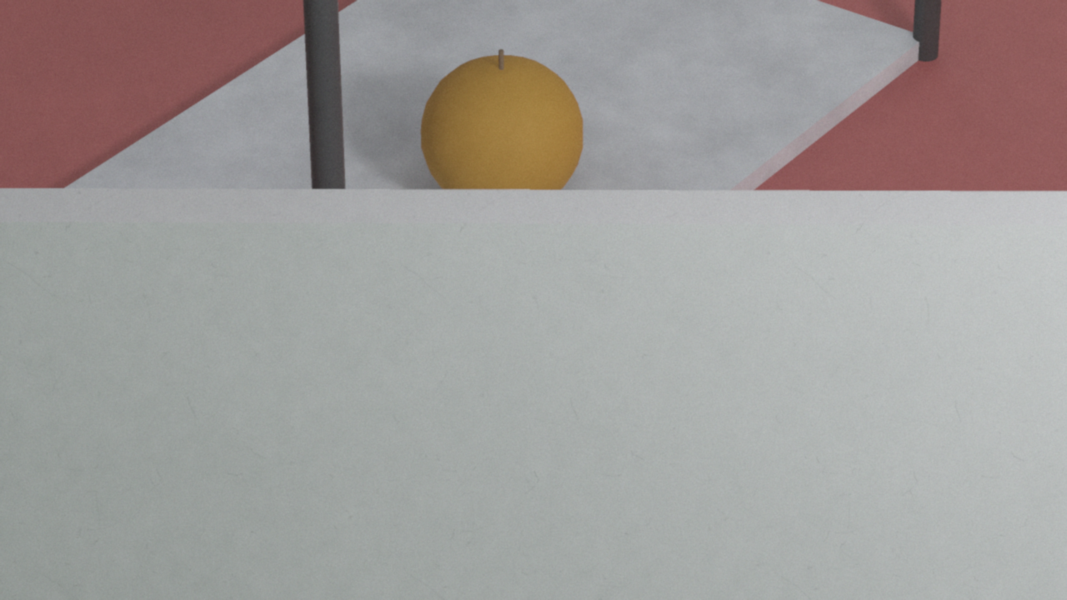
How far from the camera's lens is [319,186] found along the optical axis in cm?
153.2

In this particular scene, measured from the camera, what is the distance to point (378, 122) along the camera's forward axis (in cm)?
189.3

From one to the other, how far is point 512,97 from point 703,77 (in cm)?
18.3

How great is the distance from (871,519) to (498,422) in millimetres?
128

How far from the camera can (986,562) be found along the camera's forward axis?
122.6 cm

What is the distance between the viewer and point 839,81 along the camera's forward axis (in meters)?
1.925

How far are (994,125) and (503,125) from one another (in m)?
0.288

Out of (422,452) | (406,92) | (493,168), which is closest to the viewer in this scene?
(422,452)

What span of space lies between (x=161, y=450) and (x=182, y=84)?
76.3 centimetres

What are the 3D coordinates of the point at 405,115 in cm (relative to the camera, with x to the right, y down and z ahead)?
(-6.6, -9.5, 189.9)

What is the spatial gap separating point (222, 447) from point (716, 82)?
76.3cm

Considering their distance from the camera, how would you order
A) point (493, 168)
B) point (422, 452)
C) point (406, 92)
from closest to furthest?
1. point (422, 452)
2. point (493, 168)
3. point (406, 92)

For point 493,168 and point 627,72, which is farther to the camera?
point 627,72

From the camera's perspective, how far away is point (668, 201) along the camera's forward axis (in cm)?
116.5

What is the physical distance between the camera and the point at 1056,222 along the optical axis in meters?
1.154

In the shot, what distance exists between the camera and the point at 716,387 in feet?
3.900

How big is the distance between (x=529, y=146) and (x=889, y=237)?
63.1cm

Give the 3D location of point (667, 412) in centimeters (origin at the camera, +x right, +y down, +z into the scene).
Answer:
(4.3, 3.7, 119.4)

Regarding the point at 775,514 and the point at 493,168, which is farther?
the point at 493,168

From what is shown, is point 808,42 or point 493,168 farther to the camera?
point 808,42

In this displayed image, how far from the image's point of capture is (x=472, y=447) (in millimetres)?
1203

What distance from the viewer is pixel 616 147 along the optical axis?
187.1 cm

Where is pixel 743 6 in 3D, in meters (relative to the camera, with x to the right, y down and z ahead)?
(0.113, -0.159, 1.992)
